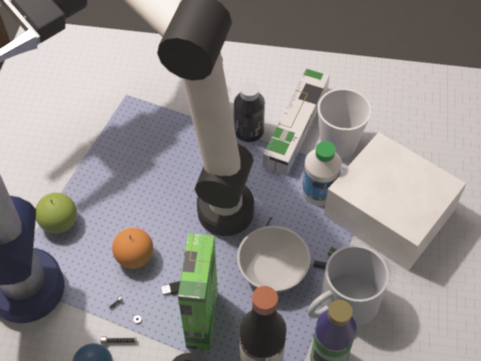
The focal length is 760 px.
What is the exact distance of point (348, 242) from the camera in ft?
3.94

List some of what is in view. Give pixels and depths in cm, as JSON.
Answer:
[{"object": "mug", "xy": [353, 281], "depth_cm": 115.7}, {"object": "bolt", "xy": [117, 340], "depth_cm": 110.2}]

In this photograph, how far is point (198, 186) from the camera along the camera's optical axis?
111.7cm

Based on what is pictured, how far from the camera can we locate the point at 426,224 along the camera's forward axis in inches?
44.41

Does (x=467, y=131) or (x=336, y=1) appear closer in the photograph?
(x=467, y=131)

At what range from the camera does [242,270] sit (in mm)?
1129

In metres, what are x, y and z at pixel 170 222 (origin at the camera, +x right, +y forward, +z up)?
(-0.112, 1.222, -0.067)

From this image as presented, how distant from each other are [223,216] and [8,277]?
13.27 inches

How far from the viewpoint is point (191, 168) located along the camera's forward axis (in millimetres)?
1281

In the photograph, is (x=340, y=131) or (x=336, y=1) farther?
(x=336, y=1)

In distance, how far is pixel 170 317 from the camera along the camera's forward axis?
113.0 centimetres

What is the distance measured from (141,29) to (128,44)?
3.064 feet

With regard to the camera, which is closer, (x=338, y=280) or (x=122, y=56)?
(x=338, y=280)

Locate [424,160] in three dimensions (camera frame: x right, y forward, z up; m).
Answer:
(0.288, 1.193, 0.031)

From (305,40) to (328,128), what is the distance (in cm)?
115.3

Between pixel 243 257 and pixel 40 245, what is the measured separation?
322 millimetres

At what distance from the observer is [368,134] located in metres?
1.32

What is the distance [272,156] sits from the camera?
1247 mm
